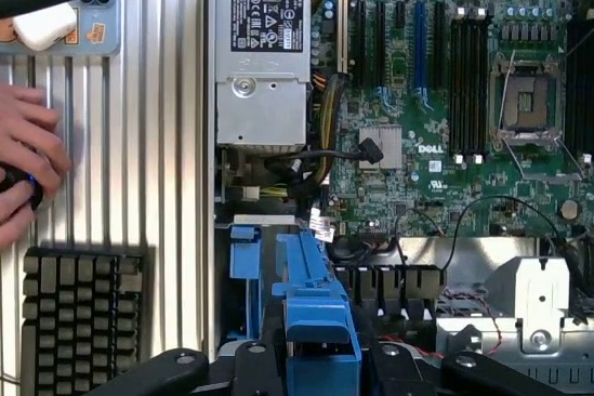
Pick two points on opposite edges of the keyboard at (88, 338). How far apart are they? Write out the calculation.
Actual size ≈ 12.1 cm
Opposite edges: (21, 335), (138, 341)
Apparent size = √((138 − 21)² + (341 − 335)²) = 117 px
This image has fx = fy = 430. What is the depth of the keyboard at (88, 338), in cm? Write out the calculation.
Distance from the camera = focal length × actual size ÷ apparent size = 430 × 12.1 ÷ 117 = 44.5 cm
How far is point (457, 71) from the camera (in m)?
0.444
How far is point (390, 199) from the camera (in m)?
0.454
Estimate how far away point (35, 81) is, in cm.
46.3
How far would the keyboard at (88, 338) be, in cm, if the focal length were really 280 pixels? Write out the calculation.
Distance from the camera = focal length × actual size ÷ apparent size = 280 × 12.1 ÷ 117 = 29.0 cm
